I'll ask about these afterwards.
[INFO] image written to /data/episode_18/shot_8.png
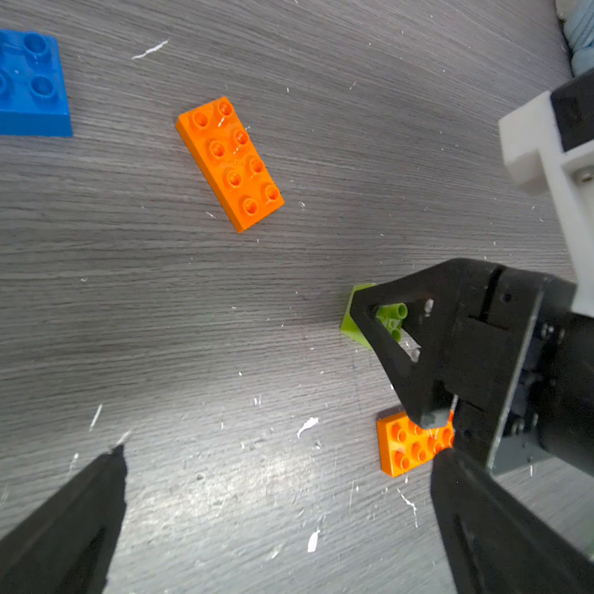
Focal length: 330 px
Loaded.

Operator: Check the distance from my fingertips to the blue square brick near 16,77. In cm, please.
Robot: approximately 16.6 centimeters
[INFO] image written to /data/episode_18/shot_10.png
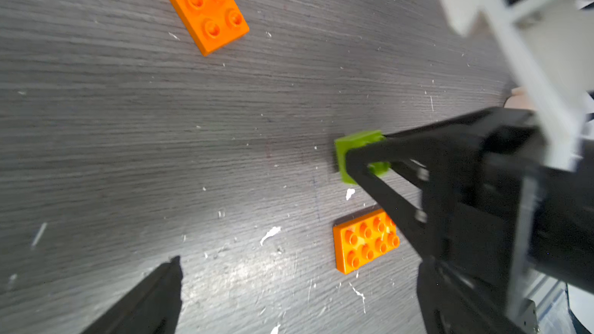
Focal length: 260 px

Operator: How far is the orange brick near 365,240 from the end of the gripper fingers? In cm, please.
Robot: approximately 12.6 centimeters
